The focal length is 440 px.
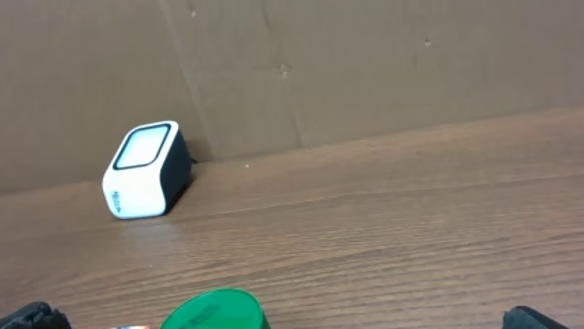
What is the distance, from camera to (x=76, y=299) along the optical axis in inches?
18.06

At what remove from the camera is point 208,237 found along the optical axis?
50.3cm

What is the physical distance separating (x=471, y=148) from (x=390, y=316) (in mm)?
276

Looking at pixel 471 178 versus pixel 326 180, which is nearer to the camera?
pixel 471 178

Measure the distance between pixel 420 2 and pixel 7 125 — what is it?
2.356ft

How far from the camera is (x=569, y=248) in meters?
0.347

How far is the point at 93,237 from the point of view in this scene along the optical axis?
0.578m

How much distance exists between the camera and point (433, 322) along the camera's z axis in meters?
0.316

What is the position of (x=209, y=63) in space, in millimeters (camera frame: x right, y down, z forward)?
(-119, -146, 637)

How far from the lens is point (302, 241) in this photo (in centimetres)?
44.8

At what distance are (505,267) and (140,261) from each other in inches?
14.56

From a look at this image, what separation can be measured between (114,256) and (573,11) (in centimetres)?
60.9

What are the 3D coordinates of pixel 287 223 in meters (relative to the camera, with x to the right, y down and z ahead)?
(-0.005, 0.065, 0.487)

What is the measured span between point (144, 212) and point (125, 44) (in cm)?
25.7

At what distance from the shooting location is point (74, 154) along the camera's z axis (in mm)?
770

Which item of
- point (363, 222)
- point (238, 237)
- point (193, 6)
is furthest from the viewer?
point (193, 6)

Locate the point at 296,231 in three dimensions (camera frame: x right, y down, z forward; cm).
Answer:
(0.5, 7.1, 46.6)

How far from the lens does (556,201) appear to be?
0.400m

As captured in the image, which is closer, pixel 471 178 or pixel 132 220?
pixel 471 178

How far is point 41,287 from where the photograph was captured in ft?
1.629

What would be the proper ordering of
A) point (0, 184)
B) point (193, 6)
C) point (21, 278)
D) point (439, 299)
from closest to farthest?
1. point (439, 299)
2. point (21, 278)
3. point (193, 6)
4. point (0, 184)

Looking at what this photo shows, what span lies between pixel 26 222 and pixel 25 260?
13.6cm

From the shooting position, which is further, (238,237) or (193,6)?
(193,6)
